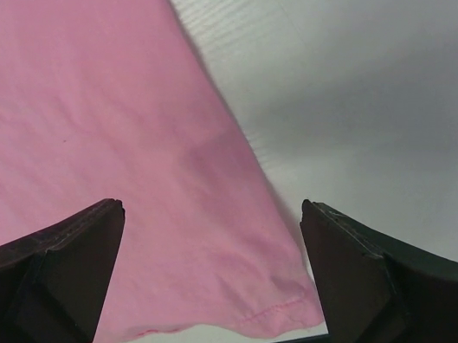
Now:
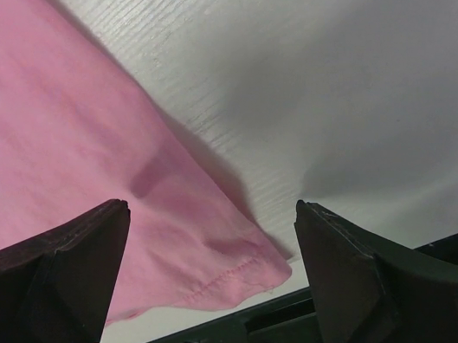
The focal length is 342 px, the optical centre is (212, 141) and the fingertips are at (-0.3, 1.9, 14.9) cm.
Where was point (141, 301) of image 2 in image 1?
[197, 318]
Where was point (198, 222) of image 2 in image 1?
[266, 260]
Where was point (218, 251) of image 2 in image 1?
[276, 288]
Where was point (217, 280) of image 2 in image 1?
[266, 311]
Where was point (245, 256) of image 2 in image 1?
[295, 296]
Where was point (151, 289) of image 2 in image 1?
[210, 309]
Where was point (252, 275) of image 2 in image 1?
[296, 312]
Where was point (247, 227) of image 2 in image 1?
[301, 272]
